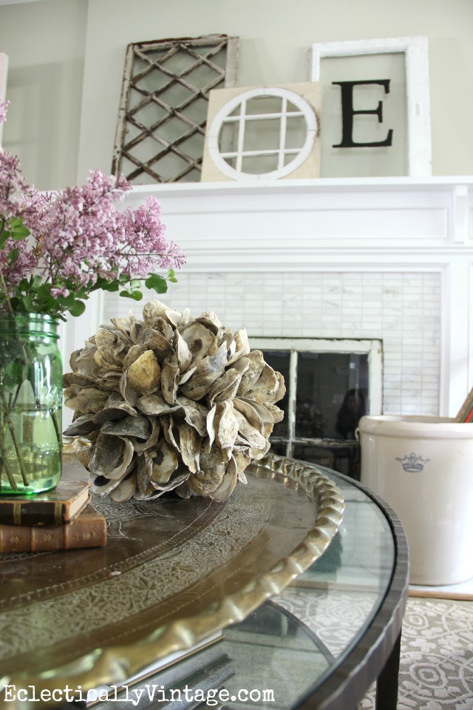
The antique window frame near (172, 110) lies at roughly 2.8 m from the camera.
The real-world width of the white wooden frame near (412, 87) is close to 0.5 m.
The actual length of the antique window frame near (172, 110) is close to 0.7 m.
The span of the lattice wood panel along its longest direction is 0.7 m.
From the viewpoint of this photo, the lattice wood panel is 2.8 m away.
The antique window frame near (172, 110) is roughly 0.4 m across.
The white wooden frame near (412, 87) lies at roughly 2.6 m from the camera.
